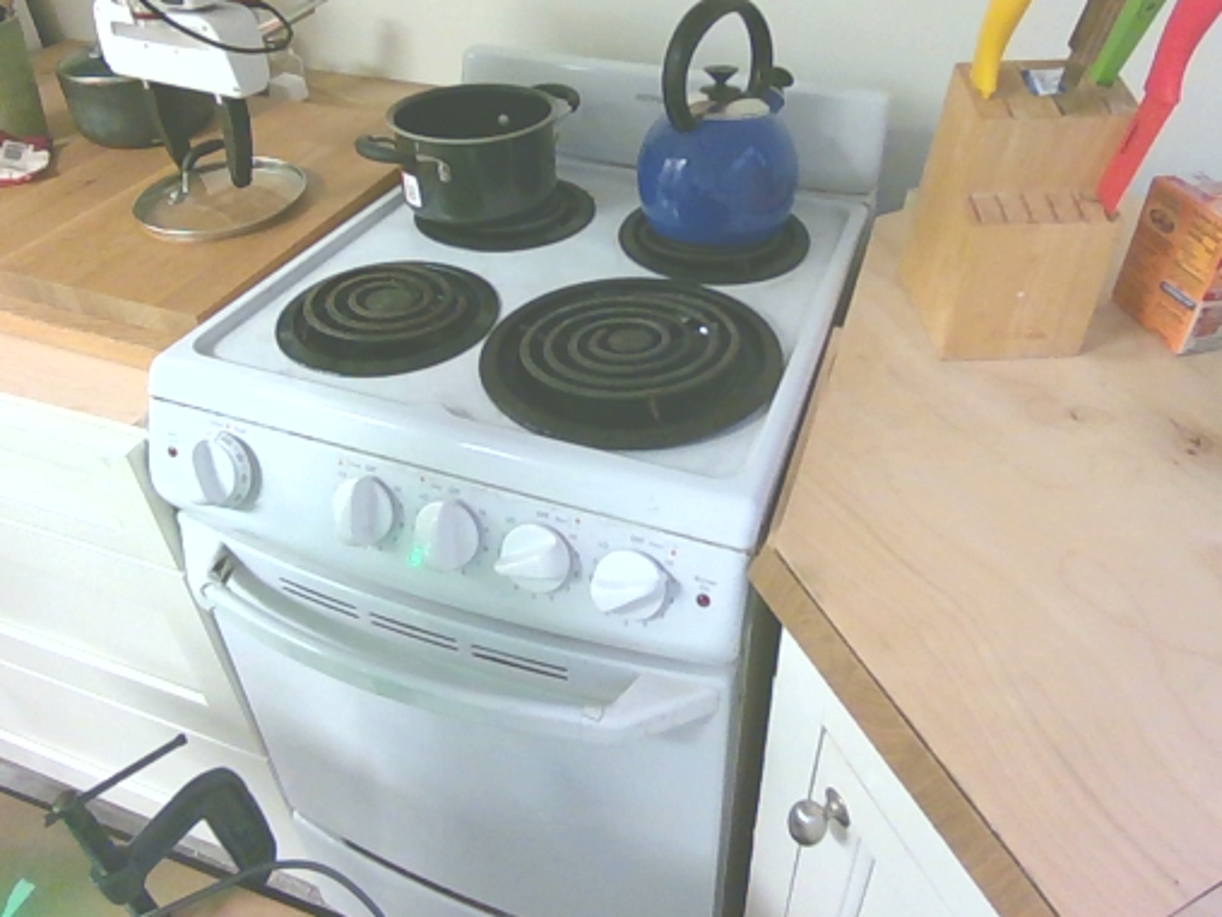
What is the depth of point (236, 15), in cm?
80.9
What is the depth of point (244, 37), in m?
0.81
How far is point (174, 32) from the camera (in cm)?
83.3
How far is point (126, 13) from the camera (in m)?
0.85
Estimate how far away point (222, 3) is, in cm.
80.3
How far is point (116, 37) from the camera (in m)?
0.88
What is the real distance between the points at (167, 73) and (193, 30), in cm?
6.9
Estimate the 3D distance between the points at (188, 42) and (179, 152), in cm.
14.6
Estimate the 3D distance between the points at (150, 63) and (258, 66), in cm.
12.5
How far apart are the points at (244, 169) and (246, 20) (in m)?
0.15
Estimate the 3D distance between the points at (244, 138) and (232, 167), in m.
0.03
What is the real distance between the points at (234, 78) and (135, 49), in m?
0.14
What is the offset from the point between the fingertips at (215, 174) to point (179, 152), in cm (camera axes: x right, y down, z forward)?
-3.9, -2.3, 0.5
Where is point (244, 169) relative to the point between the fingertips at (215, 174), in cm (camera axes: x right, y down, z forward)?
4.1, 0.0, -2.9
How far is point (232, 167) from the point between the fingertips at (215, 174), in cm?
5.2
